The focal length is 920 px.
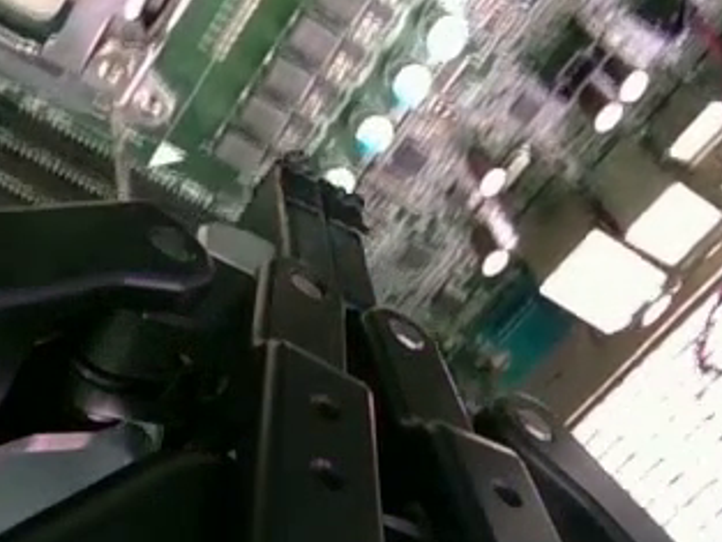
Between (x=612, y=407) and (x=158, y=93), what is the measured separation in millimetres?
123

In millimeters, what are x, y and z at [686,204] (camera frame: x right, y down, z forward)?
(67, -14, 203)

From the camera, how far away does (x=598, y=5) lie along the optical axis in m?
0.207

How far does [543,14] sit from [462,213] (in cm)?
5.0

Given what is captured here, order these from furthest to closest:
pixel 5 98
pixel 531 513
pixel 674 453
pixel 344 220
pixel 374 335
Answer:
pixel 674 453, pixel 5 98, pixel 344 220, pixel 374 335, pixel 531 513

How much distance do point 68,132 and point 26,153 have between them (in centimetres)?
1.1

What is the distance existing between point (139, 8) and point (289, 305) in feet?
0.343

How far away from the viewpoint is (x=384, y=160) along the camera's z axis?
0.720ft

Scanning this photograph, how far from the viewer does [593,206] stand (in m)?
0.216

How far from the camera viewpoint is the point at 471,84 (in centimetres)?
21.2

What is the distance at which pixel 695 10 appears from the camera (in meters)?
0.209

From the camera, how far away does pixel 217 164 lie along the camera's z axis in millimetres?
215

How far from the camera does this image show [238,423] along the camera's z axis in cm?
9.1

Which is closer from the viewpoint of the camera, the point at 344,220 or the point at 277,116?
the point at 344,220

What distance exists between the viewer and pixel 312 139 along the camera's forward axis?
214mm

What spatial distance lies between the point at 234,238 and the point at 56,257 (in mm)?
39

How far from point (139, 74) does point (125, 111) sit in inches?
0.44

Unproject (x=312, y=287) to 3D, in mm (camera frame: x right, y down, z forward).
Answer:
(-7, 2, 120)

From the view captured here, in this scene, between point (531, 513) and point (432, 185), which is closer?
point (531, 513)

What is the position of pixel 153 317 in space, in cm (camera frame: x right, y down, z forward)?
(-2.4, 0.5, 10.4)

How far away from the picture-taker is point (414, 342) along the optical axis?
0.125 metres

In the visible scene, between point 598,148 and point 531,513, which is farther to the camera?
point 598,148

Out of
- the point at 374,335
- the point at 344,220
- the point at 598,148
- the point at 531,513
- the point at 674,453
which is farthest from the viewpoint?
the point at 674,453
